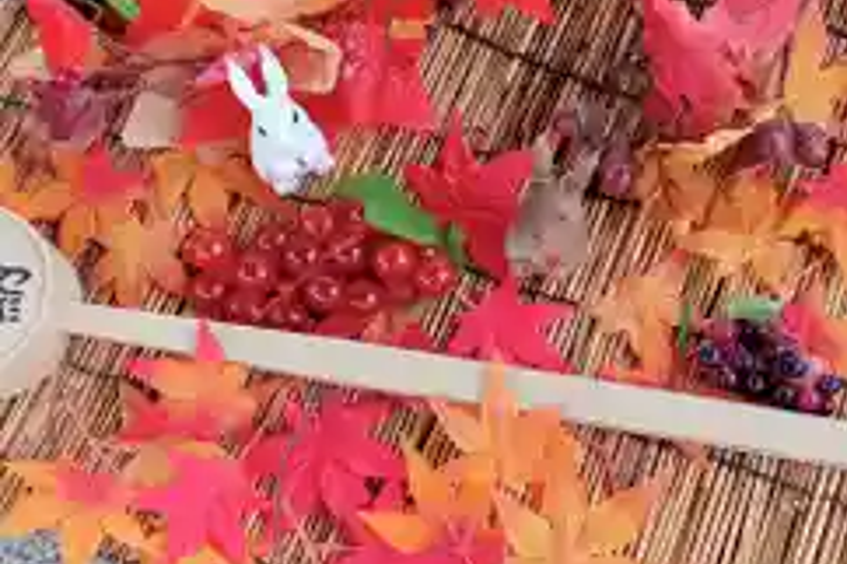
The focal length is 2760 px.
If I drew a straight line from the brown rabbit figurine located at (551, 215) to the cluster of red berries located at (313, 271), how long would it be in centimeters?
~8.4 cm

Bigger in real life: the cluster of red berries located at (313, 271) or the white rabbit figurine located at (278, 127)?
my pick is the cluster of red berries

